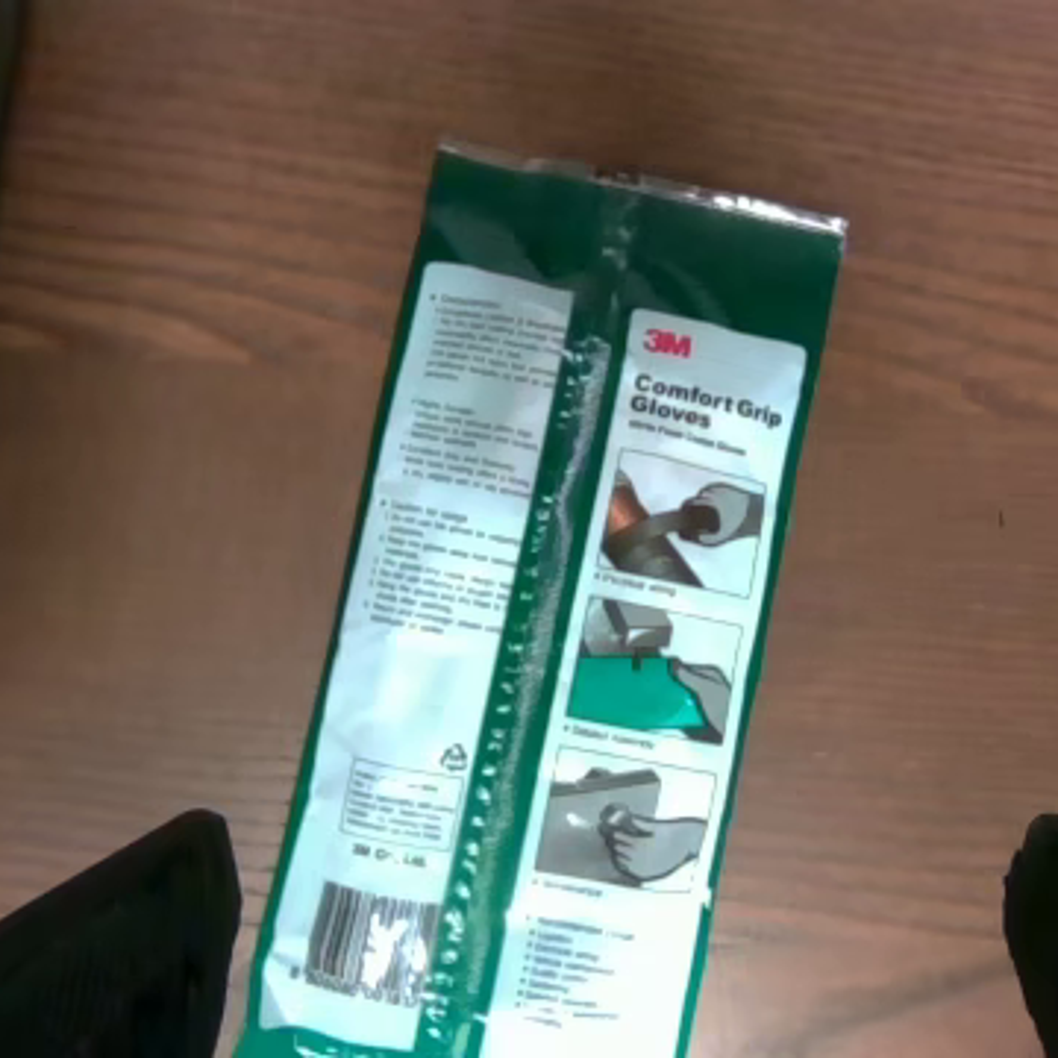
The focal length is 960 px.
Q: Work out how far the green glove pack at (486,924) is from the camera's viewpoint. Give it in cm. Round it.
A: 28 cm
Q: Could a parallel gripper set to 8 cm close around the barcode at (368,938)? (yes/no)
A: Yes
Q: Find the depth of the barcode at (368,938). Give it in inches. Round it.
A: 11 in
